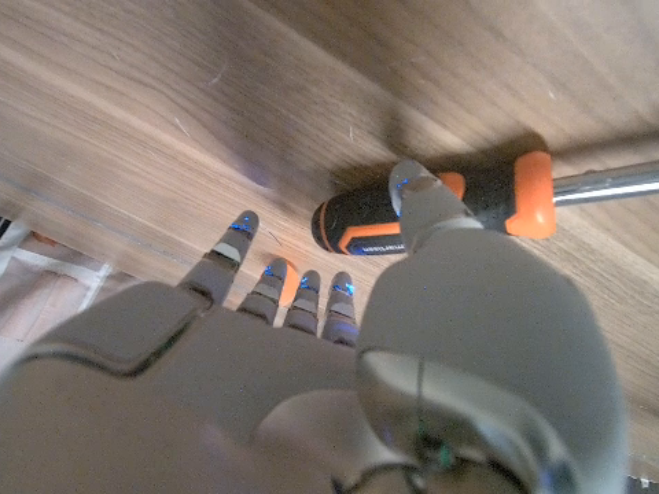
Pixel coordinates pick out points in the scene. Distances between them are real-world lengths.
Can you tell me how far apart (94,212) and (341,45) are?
15.32 inches

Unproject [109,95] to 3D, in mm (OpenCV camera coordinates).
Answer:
(-136, -86, 184)

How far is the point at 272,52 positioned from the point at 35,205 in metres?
0.50

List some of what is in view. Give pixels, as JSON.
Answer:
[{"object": "screwdriver", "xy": [472, 206]}]

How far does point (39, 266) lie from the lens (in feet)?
1.89

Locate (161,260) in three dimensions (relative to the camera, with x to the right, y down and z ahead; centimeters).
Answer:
(-25.5, 1.9, 44.8)

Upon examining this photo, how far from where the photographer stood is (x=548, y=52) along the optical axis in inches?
4.06

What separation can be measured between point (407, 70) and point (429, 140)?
32 millimetres

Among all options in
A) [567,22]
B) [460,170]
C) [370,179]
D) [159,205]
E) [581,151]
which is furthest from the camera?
[159,205]

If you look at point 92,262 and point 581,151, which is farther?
point 92,262

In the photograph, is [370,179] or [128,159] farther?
[128,159]

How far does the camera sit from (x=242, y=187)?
0.22m

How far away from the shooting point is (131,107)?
7.36 inches

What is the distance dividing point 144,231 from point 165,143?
0.20 meters

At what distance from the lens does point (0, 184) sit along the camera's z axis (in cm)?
39.7

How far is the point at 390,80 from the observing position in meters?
0.12

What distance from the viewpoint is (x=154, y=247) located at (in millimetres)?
406

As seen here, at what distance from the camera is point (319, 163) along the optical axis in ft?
0.58
